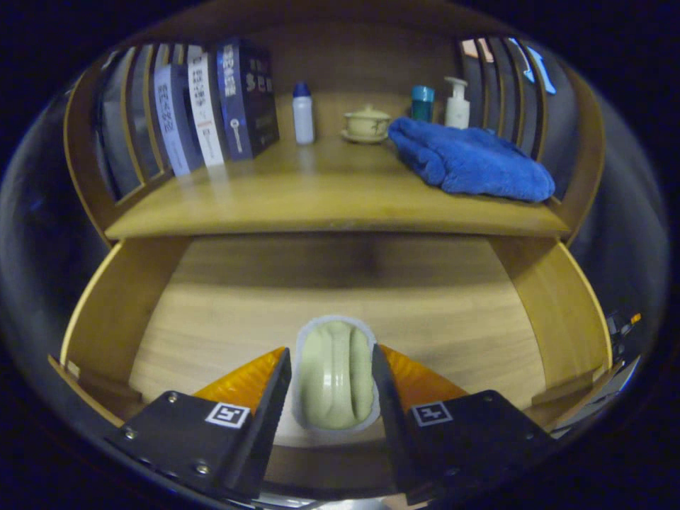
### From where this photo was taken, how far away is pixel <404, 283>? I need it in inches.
10.5 inches

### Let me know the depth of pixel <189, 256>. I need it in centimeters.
30.7 centimeters

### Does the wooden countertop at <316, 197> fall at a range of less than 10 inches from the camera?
yes

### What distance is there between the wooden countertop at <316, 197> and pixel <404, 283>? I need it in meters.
0.156 meters

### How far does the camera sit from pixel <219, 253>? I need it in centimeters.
31.0 centimeters

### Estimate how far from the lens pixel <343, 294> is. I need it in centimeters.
25.7 centimeters

